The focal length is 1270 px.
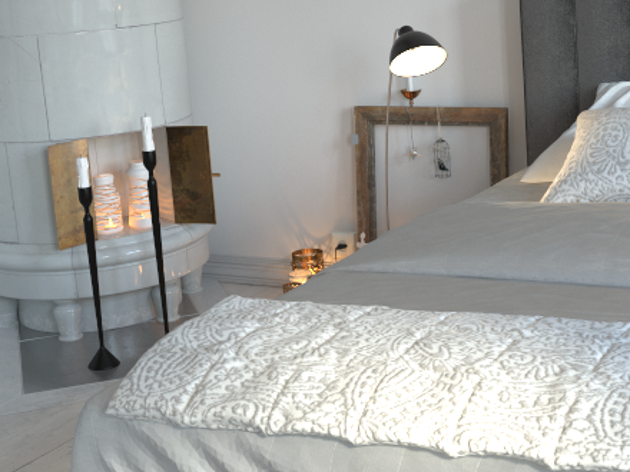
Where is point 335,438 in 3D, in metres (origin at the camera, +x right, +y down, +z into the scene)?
(0.03, 0.28, 1.77)

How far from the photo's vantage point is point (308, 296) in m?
2.38

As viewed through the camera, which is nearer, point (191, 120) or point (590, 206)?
point (590, 206)

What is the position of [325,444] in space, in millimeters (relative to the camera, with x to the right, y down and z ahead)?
(16, 284, 1769)

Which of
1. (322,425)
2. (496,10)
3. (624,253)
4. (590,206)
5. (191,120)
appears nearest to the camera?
(322,425)

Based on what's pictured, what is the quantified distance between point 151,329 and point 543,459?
8.50 feet

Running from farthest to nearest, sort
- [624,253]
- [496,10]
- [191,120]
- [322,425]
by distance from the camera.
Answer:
[191,120]
[496,10]
[624,253]
[322,425]

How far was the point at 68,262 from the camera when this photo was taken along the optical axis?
3.89 metres

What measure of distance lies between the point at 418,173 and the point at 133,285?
954 mm

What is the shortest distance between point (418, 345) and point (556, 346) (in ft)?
0.67

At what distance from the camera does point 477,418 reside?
1.66 m

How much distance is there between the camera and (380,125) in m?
4.09

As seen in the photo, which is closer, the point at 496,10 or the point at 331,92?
the point at 496,10

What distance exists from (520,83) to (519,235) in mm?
1447

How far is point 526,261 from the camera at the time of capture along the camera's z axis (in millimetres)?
2348

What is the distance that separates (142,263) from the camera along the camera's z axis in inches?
156

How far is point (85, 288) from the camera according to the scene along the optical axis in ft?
12.9

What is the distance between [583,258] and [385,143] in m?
1.46

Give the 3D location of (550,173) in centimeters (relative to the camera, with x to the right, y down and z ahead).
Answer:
(59, -16, 317)

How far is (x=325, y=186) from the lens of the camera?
14.0ft

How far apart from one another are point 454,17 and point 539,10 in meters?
0.38

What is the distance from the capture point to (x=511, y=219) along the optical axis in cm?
259

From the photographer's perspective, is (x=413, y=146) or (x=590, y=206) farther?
(x=413, y=146)
